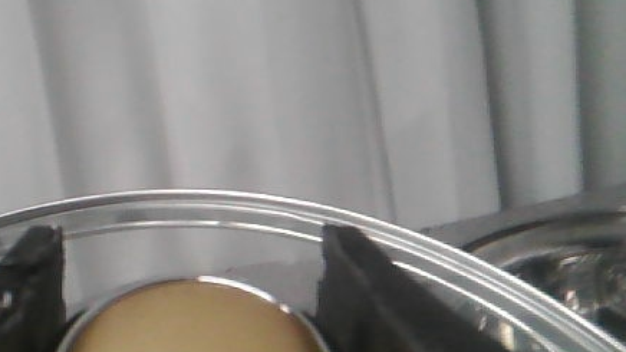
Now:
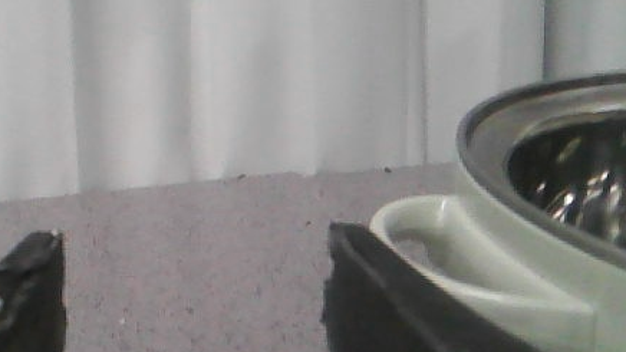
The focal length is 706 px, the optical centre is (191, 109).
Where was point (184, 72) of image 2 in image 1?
[166, 183]
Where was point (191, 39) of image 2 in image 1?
[169, 153]
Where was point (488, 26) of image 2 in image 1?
[439, 112]
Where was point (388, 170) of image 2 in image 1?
hidden
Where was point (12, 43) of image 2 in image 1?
[4, 180]
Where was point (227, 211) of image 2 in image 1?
hidden
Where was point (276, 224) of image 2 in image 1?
hidden
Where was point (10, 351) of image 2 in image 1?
on the gripper
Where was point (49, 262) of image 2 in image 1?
on the gripper
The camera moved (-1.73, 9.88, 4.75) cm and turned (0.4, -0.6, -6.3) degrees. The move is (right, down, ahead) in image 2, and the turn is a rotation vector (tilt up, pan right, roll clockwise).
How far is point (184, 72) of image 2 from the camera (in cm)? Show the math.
Match in image 1: (166, 183)
Lens distortion: small
Corrected for the turn = (166, 183) rotated by (-0.4, 0.6, 6.3) degrees = (165, 185)
Shift in y = 185 - 72 = 113 px
Pixels from centre = 185 - 109 = 76 px
Depth = (focal length * move down - pixels from centre * move ahead) / shift = (706 * 9.88 - 76 * 4.75) / 113 = (6975.28 - 361) / 113 = 6614.28 / 113 = 58.5 cm
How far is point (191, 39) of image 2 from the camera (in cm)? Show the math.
Match in image 1: (169, 153)
Lens distortion: small
Corrected for the turn = (169, 153) rotated by (-0.4, 0.6, 6.3) degrees = (171, 156)
Shift in y = 156 - 39 = 117 px
Pixels from centre = 156 - 109 = 47 px
Depth = (focal length * move down - pixels from centre * move ahead) / shift = (706 * 9.88 - 47 * 4.75) / 117 = (6975.28 - 223.25) / 117 = 6752.03 / 117 = 57.7 cm
